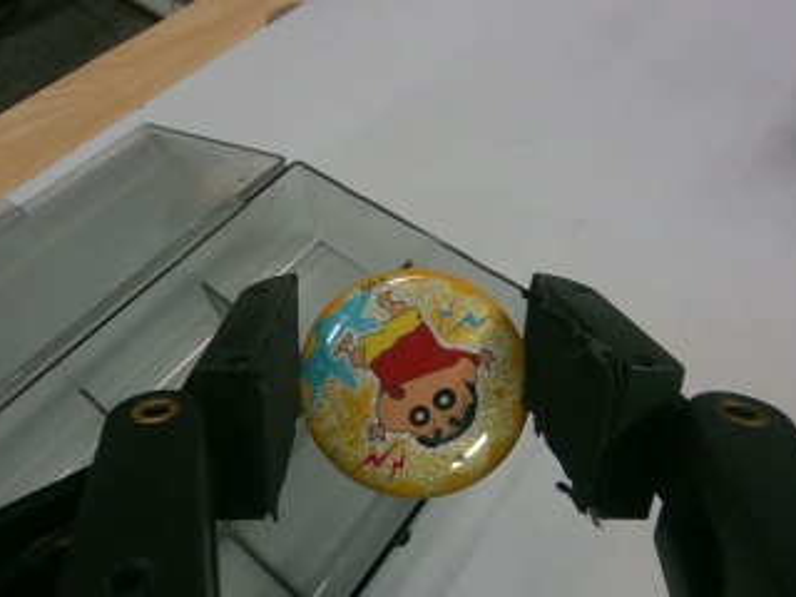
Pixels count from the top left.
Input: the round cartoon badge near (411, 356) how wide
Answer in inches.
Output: 1.4 inches.
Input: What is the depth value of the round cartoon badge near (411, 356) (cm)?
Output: 9.1 centimetres.
